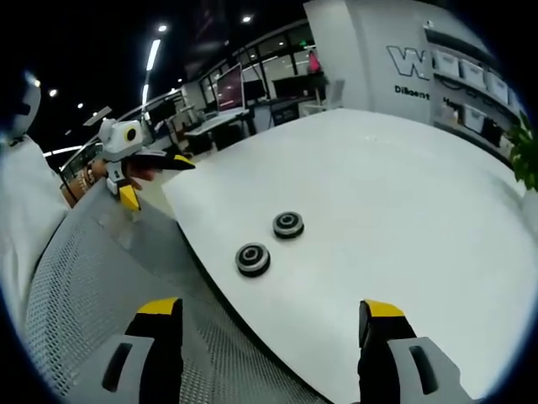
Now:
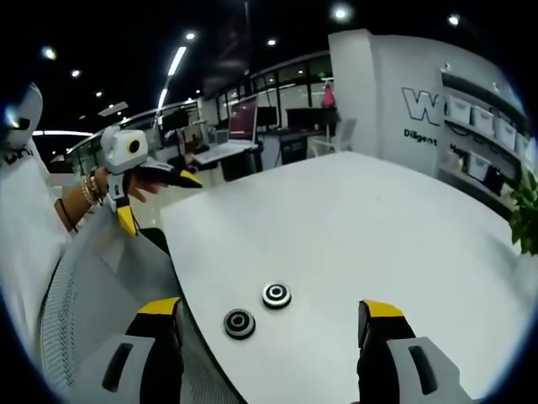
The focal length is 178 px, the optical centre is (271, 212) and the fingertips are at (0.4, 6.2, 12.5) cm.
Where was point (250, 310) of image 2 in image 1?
[262, 242]
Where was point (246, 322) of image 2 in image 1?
[260, 255]
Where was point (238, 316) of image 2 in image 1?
[250, 250]
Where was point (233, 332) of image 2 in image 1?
[246, 268]
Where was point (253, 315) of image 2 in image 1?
[266, 246]
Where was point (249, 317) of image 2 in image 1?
[262, 249]
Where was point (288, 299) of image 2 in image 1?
[301, 227]
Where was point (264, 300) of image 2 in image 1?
[275, 230]
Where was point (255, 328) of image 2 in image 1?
[270, 259]
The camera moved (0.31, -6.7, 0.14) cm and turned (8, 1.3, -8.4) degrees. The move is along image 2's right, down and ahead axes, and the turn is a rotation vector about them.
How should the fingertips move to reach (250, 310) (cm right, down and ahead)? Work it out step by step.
Match in image 1: (262, 242)
Lens distortion: too large to triangulate
Depth by eye ≈ 23.6 cm
Right of the camera ≈ -3.1 cm
Down from the camera ≈ 14.5 cm
Offset = (right, down, depth) - fingertips = (-3.1, 14.5, 23.6) - (0.4, 6.2, 12.5) = (-3.5, 8.3, 11.1) cm
Between the fingers? no
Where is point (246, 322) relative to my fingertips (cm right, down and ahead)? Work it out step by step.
Match in image 1: (260, 255)
Lens distortion: too large to triangulate
Depth by eye ≈ 20.2 cm
Right of the camera ≈ -3.3 cm
Down from the camera ≈ 14.5 cm
Offset = (right, down, depth) - fingertips = (-3.3, 14.5, 20.2) - (0.4, 6.2, 12.5) = (-3.7, 8.3, 7.7) cm
Between the fingers? no
